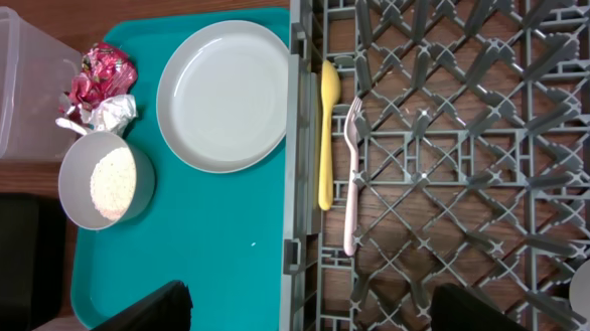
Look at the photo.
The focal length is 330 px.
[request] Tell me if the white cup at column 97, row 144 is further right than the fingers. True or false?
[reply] false
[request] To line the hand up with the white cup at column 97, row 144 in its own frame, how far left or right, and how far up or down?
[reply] left: 0.28 m, then down: 0.06 m
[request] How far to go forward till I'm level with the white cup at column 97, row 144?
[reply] about 0.32 m
